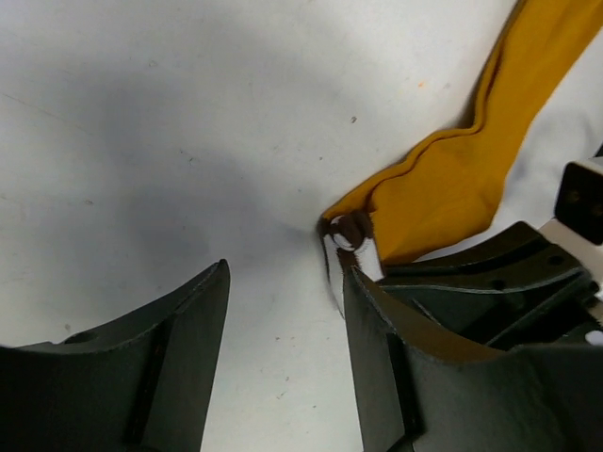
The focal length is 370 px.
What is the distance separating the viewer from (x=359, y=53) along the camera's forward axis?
15.1 centimetres

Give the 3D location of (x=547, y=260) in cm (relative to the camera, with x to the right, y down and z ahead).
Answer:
(13.5, 1.7, 19.9)

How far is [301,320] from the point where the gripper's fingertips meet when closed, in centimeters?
7.6

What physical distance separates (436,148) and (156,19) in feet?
0.504

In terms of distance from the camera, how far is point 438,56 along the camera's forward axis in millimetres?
177

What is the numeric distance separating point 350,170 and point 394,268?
68 millimetres

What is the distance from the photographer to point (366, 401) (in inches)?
3.80

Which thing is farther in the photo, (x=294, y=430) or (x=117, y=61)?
(x=294, y=430)

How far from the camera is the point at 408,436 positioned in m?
0.066

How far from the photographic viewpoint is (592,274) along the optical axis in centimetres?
20.6

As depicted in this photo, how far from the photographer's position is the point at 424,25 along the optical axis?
0.536 feet

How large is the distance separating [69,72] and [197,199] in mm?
57

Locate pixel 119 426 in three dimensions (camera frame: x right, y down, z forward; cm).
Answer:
(-3.3, 3.6, 6.6)

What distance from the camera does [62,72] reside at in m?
0.100

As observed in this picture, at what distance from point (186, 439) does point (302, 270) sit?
4.28 inches

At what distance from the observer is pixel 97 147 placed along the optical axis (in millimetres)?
113

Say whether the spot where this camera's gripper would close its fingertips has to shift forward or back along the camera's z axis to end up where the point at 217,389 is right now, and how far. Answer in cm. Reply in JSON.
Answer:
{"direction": "forward", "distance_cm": 5.3}

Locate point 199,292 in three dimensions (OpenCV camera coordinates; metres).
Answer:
(-0.030, 0.019, 0.108)

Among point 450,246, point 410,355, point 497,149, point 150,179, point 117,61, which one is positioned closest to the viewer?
point 410,355

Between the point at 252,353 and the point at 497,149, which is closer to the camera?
the point at 252,353

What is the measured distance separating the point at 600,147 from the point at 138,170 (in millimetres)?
425

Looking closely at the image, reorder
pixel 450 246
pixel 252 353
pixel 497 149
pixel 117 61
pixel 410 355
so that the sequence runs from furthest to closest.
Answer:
pixel 450 246 > pixel 497 149 > pixel 252 353 > pixel 117 61 > pixel 410 355

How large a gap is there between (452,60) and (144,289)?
0.181 metres

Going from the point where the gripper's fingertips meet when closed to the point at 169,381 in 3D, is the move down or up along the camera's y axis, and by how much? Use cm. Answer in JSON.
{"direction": "down", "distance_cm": 1.8}

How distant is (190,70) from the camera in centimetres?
11.8

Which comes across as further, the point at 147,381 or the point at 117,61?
the point at 117,61

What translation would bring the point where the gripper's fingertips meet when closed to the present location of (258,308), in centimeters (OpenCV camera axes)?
(-1.5, 2.4, 4.1)
